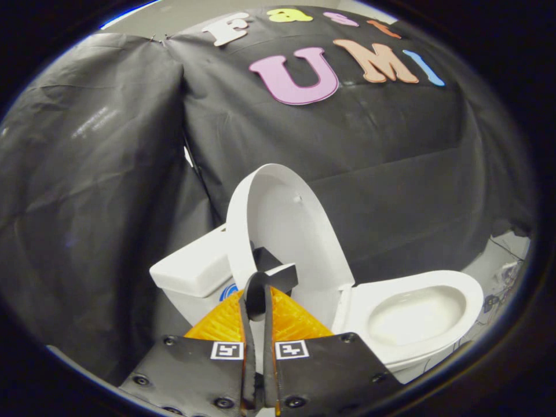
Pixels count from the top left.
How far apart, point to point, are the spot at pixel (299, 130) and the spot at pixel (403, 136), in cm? 41.6 cm.
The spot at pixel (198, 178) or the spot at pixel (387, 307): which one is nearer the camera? The spot at pixel (387, 307).
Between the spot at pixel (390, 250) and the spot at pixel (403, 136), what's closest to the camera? The spot at pixel (403, 136).
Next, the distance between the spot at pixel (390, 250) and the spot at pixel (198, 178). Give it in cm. 81.6 cm.
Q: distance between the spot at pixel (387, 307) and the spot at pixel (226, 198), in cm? 62.9 cm.
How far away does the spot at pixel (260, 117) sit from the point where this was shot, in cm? 60.4 cm.
